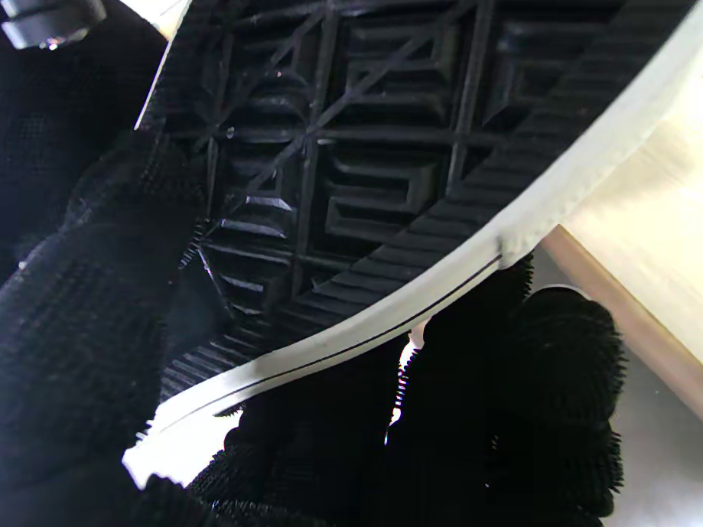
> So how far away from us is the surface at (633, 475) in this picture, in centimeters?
Estimated at 39.3 centimeters.
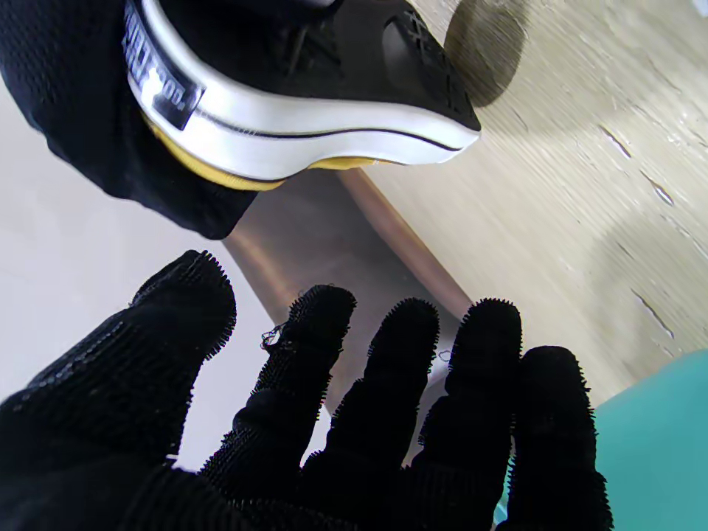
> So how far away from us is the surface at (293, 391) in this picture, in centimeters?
Estimated at 11.4 centimeters.
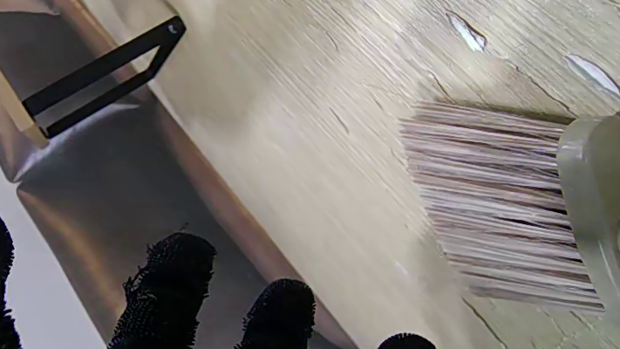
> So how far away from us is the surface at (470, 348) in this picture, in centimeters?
Estimated at 30.7 centimeters.
